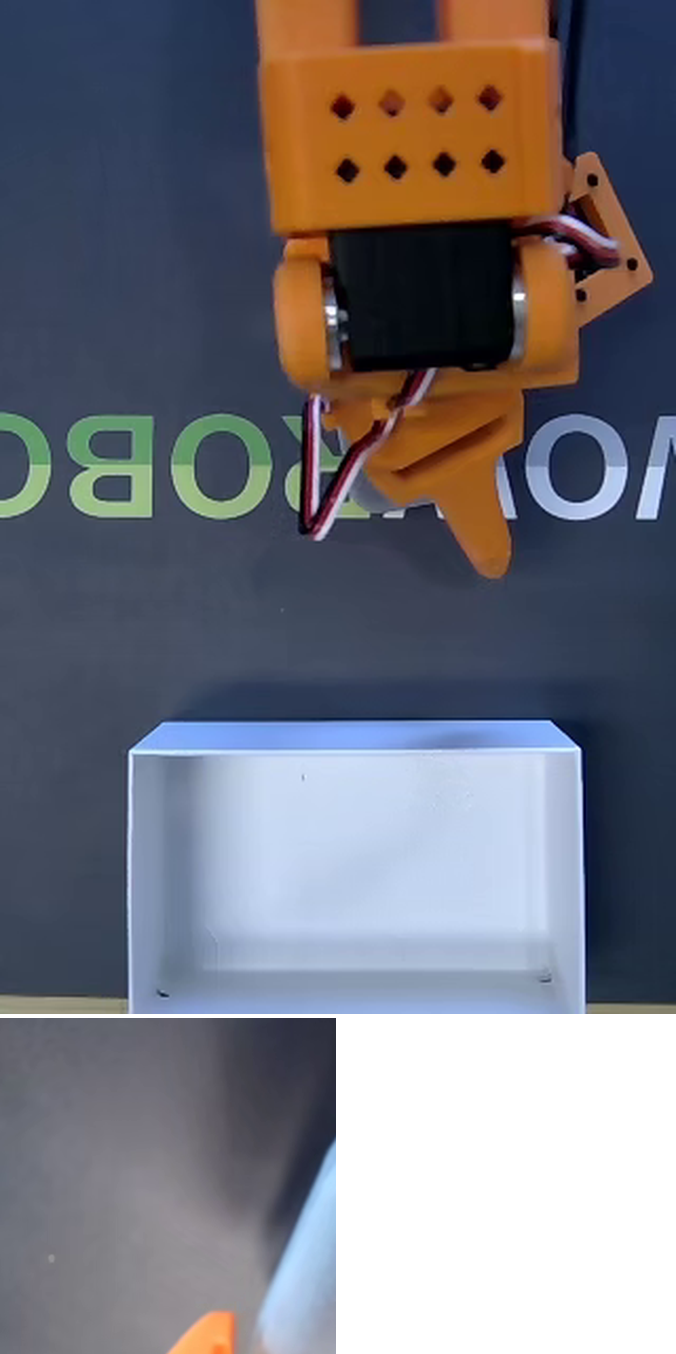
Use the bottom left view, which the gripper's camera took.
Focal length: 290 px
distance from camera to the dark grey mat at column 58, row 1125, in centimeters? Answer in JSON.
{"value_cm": 13.2}
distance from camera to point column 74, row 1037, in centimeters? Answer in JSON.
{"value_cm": 11.6}
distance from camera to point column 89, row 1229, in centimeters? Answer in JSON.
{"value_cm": 14.6}
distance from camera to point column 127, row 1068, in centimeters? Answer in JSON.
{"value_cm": 11.4}
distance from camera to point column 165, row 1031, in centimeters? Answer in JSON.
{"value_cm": 10.5}
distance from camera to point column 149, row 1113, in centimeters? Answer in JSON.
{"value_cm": 11.7}
